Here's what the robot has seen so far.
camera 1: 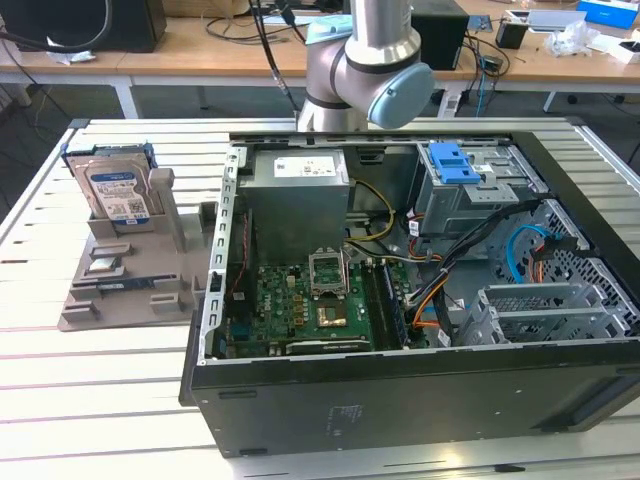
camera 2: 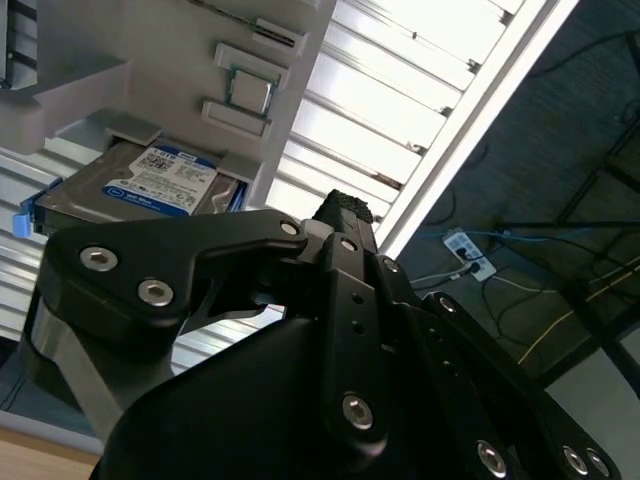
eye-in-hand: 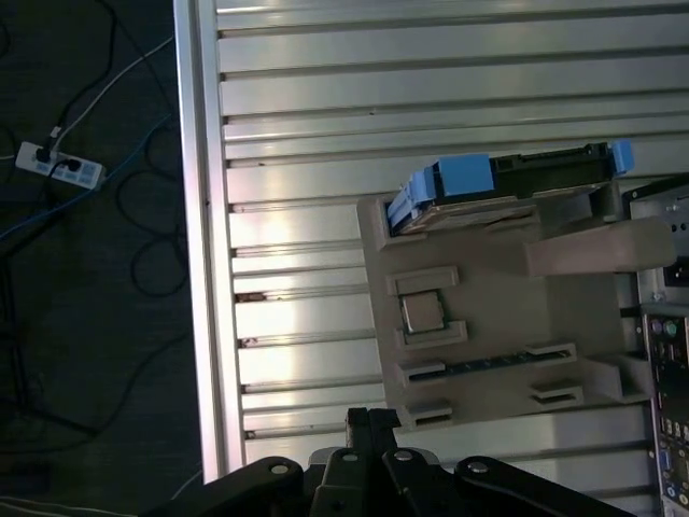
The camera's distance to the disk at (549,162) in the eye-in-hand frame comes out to 22.8 centimeters.
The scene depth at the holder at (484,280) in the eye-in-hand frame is 37.2 centimeters.
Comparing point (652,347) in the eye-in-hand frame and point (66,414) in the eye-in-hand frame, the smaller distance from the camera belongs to point (652,347) in the eye-in-hand frame.
